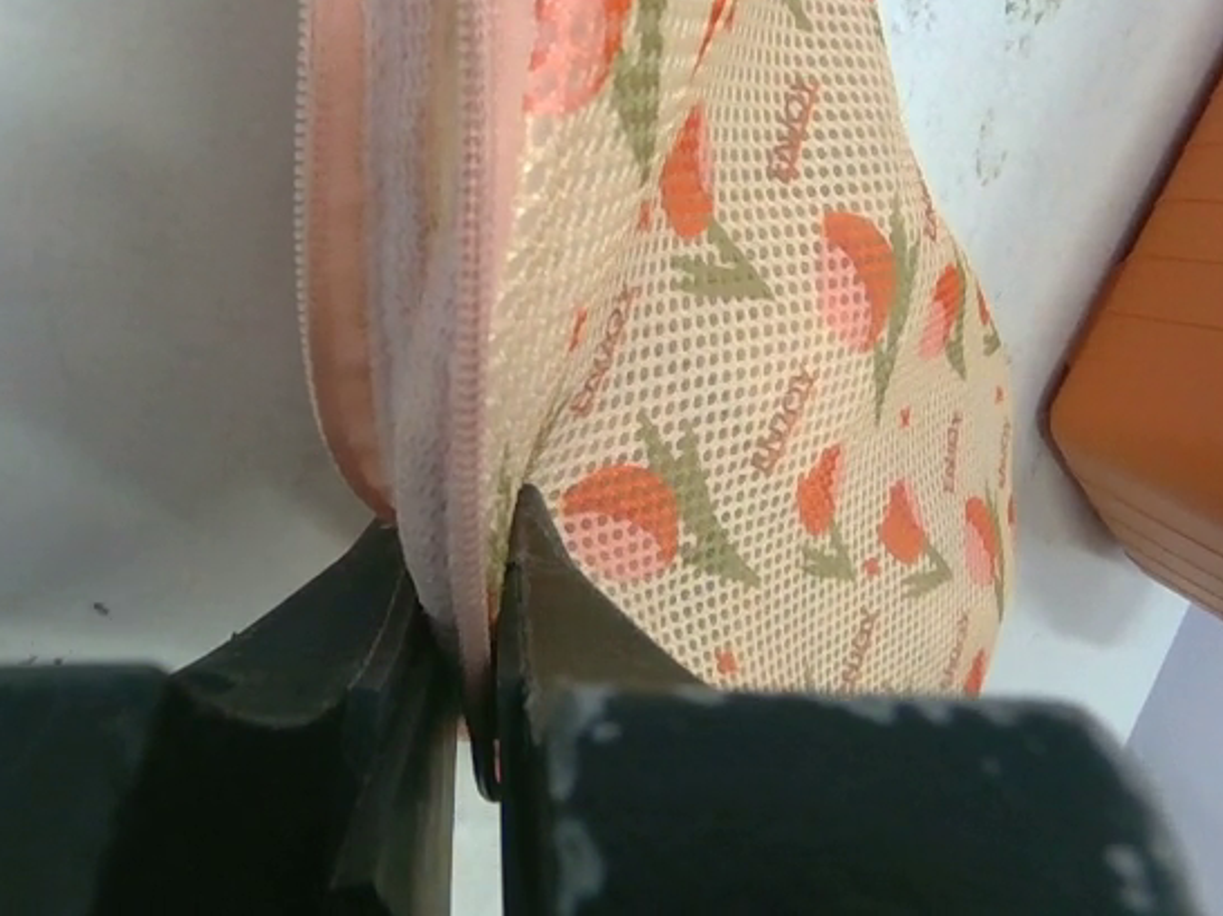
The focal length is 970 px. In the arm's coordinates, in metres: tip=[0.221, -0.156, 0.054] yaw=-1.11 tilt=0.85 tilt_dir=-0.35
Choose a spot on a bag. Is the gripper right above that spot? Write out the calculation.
Bag: at (650, 312)
Going straight down, the gripper lands at: (330, 416)
Offset right in the image ≈ 0.040 m
Offset up in the image ≈ 0.022 m
Image right, in the arm's axes = (cos(yaw), sin(yaw)) = (cos(-1.11), sin(-1.11)) = (0.445, -0.896)
Image up, in the arm's axes = (-sin(yaw), cos(yaw)) = (0.896, 0.445)
Move = offset right × image right + offset up × image up = 0.040 × (0.445, -0.896) + 0.022 × (0.896, 0.445) = (0.038, -0.026) m
Goal = tip + move = (0.221, -0.156) + (0.038, -0.026) = (0.259, -0.182) m
Distance to move = √(0.038² + (-0.026)²) = 0.046 m
Lined up (within 0.02 m)? 0.046 ≥ 0.02, so no
